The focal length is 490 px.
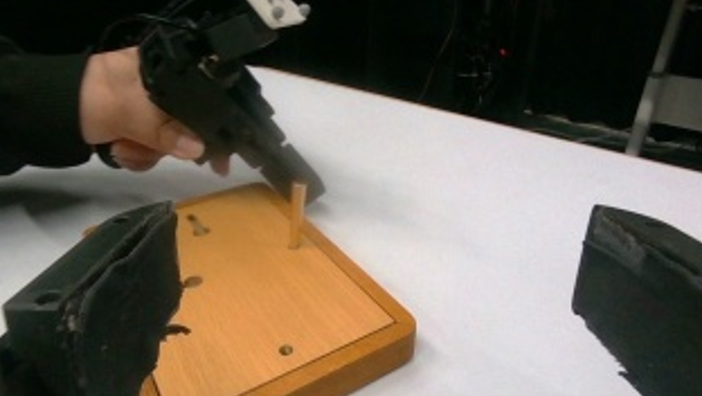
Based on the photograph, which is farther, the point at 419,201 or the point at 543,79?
the point at 543,79

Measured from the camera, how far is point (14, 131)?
285mm

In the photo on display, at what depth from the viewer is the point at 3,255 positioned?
0.30 m

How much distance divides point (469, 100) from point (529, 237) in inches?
71.50

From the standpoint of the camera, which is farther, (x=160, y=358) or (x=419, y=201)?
(x=419, y=201)

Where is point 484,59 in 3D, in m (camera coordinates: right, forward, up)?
(0.560, 2.088, 0.581)

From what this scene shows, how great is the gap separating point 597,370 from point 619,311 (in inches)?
6.57

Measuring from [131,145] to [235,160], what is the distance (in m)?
0.12

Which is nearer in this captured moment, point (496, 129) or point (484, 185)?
point (484, 185)

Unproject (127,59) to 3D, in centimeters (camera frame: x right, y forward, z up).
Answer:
(-13.4, 28.6, 8.3)

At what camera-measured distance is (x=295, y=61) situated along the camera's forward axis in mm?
1604

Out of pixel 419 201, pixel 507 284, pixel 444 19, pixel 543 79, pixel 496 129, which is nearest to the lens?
pixel 507 284

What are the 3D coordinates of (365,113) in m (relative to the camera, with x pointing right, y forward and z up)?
(0.015, 0.529, 0.090)

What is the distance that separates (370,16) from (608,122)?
1.02m

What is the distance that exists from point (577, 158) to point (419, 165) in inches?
5.39

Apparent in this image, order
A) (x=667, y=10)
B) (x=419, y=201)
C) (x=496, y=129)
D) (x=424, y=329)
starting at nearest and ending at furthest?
1. (x=424, y=329)
2. (x=419, y=201)
3. (x=496, y=129)
4. (x=667, y=10)

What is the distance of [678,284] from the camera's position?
7.1 cm

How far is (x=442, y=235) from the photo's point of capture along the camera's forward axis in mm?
323

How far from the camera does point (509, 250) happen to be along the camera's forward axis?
1.007 ft

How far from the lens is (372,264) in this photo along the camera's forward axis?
0.29 meters

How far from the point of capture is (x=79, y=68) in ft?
0.94

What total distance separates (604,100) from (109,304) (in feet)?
6.88

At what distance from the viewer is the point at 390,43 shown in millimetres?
1589
